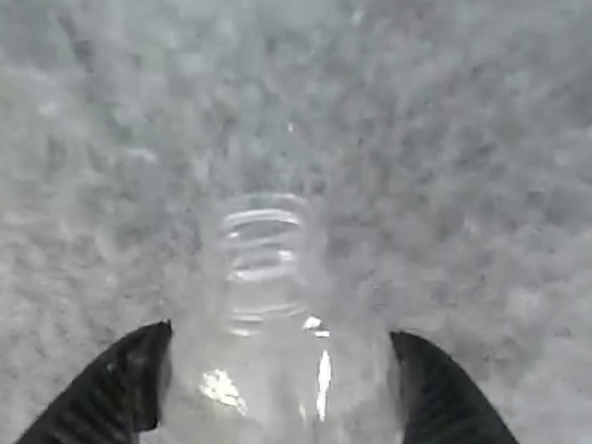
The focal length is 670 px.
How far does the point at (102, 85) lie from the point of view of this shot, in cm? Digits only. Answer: 13.3
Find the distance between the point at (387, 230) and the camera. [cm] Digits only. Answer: 14.4
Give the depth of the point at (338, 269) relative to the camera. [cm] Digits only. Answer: 14.3
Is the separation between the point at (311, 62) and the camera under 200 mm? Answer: yes
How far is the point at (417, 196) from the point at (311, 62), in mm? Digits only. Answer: 35
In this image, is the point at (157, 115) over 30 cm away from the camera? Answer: no
